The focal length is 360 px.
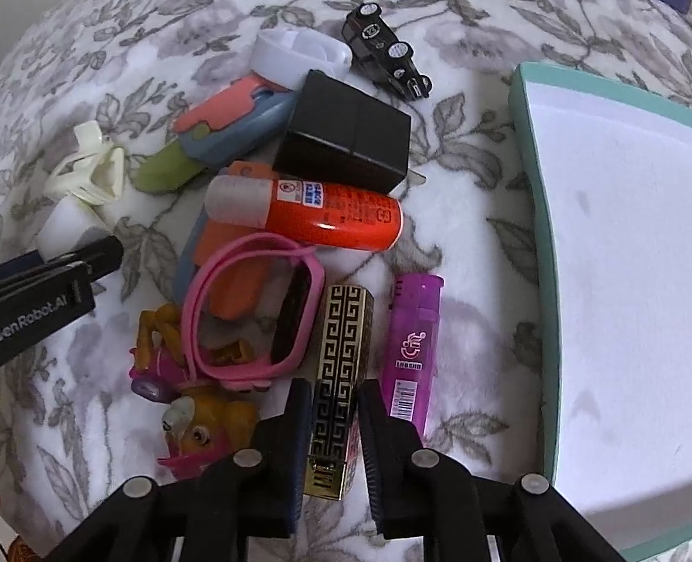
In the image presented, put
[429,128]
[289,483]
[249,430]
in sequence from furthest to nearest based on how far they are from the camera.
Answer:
[429,128] > [249,430] > [289,483]

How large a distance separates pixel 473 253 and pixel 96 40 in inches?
16.67

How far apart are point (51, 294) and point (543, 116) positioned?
9.47 inches

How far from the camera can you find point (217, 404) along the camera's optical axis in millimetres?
122

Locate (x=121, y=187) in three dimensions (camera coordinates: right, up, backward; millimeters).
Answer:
(-136, 59, -186)

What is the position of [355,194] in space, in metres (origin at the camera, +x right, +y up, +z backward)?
(0.004, 0.034, -0.139)

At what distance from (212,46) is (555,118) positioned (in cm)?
23.4

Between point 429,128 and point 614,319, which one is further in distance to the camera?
point 429,128

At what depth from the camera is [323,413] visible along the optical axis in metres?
0.117

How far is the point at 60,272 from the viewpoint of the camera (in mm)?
99

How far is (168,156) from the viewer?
0.168 metres

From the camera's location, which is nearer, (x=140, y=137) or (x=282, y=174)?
(x=282, y=174)

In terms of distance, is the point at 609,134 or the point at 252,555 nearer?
the point at 252,555

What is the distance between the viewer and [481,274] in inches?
5.85

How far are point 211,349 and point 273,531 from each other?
9.8 centimetres

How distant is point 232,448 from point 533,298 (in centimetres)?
13.7

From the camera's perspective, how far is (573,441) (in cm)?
12.2

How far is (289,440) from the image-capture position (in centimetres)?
8.4

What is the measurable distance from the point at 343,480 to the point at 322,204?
0.100 m

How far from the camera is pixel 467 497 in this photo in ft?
0.201

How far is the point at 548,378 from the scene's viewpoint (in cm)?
11.8

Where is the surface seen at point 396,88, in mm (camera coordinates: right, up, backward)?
(27, 101, -171)

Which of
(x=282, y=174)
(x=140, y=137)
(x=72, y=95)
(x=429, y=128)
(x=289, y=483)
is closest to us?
(x=289, y=483)
